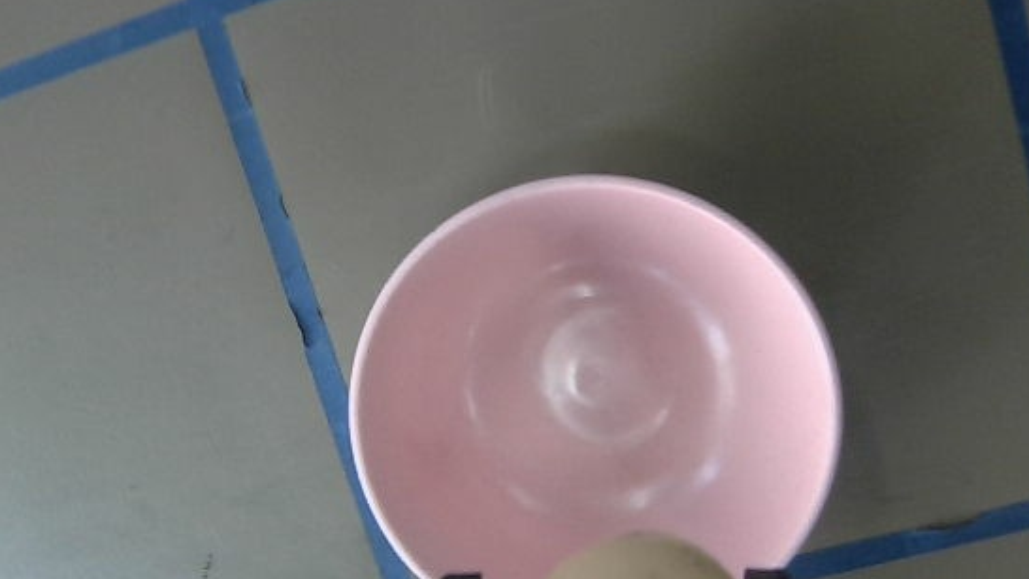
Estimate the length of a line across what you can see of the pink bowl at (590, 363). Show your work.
Physical size: about 13.2 cm
Opposite edges: (353, 439), (825, 340)
Size in the image = sqrt((825 - 353)^2 + (439 - 340)^2) = 482 px
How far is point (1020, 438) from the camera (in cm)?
27.7
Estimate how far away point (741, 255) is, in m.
0.236
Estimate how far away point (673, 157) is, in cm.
27.6
